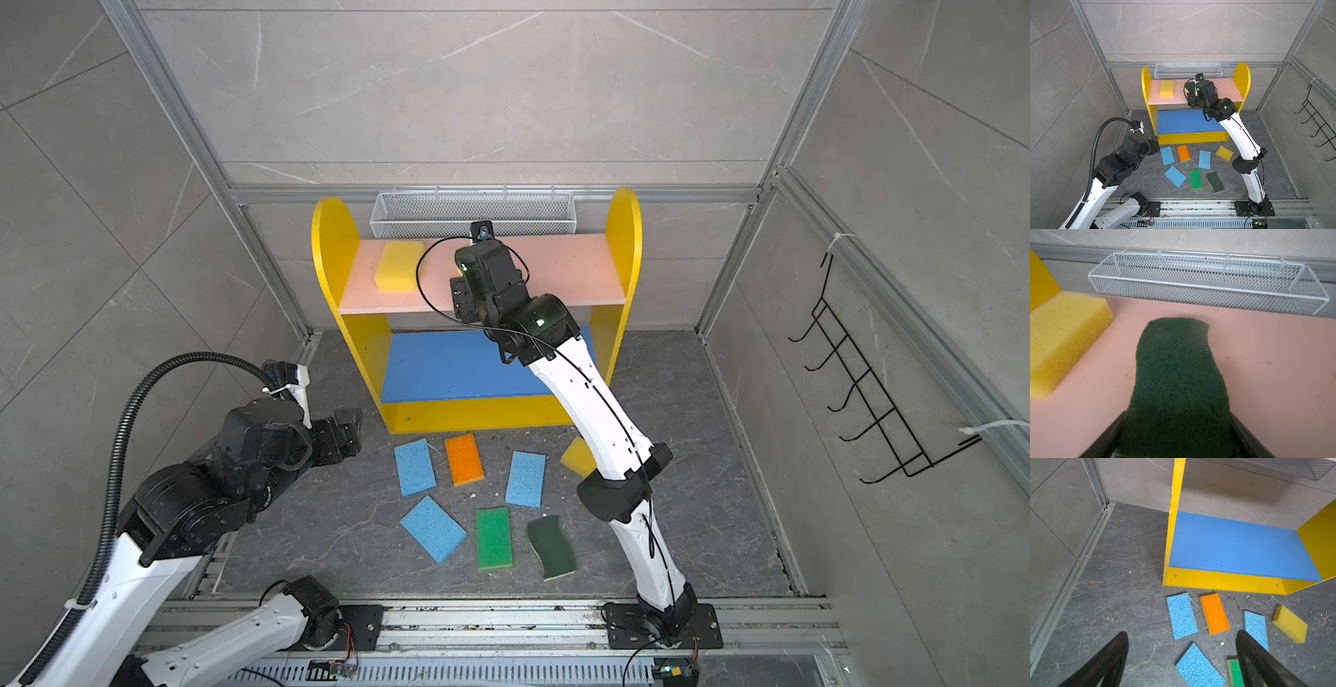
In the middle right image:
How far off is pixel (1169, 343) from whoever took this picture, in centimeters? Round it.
11 centimeters
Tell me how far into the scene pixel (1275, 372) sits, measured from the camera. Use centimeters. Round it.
13 centimeters
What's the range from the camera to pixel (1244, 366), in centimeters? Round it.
13 centimeters
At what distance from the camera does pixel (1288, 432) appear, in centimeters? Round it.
10 centimeters
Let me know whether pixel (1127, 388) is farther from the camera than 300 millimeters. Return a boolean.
false
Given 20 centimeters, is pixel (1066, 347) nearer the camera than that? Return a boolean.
true
